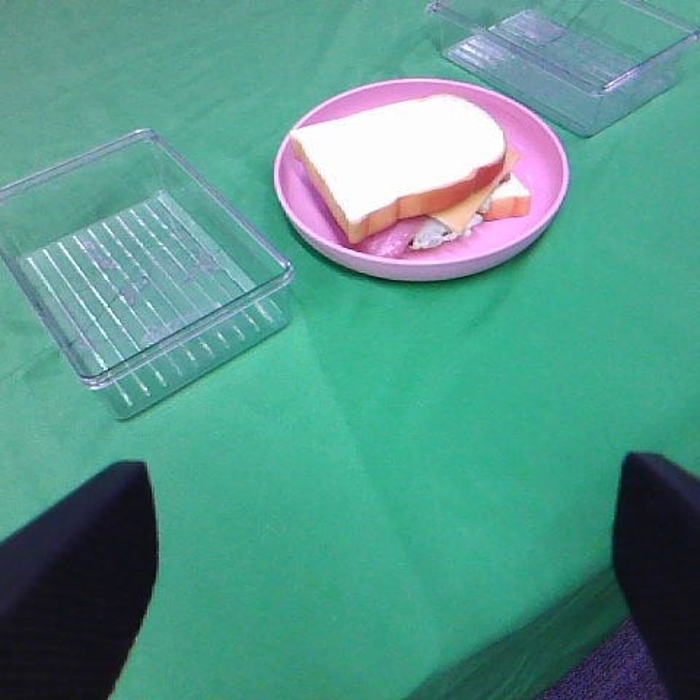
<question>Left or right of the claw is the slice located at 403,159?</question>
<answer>Right.</answer>
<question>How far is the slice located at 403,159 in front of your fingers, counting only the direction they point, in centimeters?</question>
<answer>About 39.6 centimetres.</answer>
